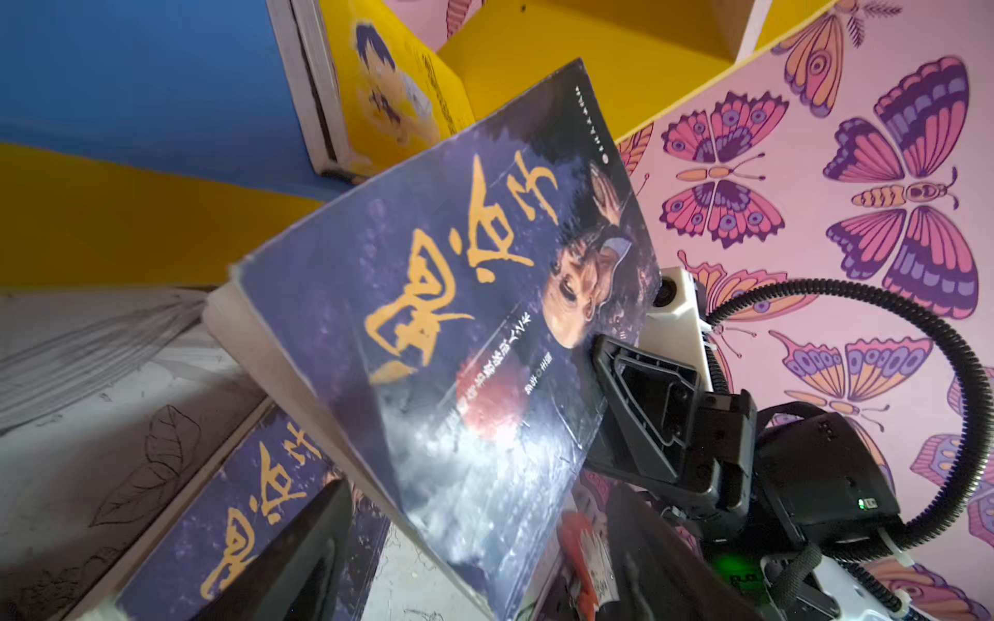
(1) In a top-to-bottom list of what's in the photo, would the yellow book @ column 381, row 102 be placed after the top book @ column 412, row 320?
Solution: no
(2) With y measured upward from the image's bottom edge, which of the top book @ column 412, row 320 or the yellow book @ column 381, row 102 comes first when sorting by y ascending?
Solution: the top book
(3) If the top book @ column 412, row 320 were perfectly sharp in this shot, would any blur on the yellow book @ column 381, row 102 come from it being in front of the focus or behind the focus?
Solution: behind the focus
